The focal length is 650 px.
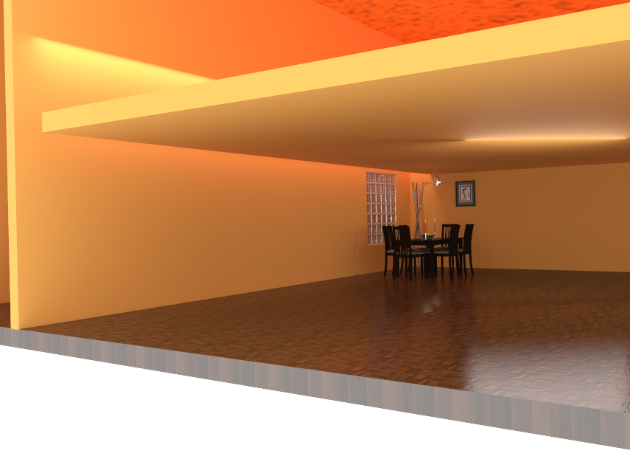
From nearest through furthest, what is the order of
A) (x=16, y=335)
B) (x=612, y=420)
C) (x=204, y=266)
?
(x=612, y=420) < (x=16, y=335) < (x=204, y=266)

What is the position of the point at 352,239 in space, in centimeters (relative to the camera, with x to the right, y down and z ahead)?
(61, 5, 1062)

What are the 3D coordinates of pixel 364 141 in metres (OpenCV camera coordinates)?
(0.51, -0.98, 6.69)

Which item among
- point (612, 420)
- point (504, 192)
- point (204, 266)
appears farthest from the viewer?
point (504, 192)

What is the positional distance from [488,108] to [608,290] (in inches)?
163

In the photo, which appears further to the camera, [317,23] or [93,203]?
[317,23]

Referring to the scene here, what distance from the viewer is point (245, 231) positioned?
840cm

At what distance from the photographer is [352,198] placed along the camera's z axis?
1062 centimetres

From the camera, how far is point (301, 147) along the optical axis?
711 centimetres

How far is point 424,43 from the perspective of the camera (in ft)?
11.6

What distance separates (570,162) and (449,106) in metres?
6.13

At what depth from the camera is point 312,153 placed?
785 cm

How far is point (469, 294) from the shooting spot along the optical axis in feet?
25.4

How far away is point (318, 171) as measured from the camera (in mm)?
9803

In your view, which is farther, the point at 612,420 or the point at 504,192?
the point at 504,192

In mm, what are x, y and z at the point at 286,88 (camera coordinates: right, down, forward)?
(-181, -925, 4081)

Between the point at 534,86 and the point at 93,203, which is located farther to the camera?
the point at 93,203

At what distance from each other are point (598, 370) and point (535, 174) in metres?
7.70

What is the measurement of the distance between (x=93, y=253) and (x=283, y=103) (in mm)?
3041

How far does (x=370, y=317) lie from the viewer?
6108mm

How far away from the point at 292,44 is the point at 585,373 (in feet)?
22.1

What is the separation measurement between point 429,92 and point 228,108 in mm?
1411

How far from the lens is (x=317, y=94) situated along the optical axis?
4.14 metres
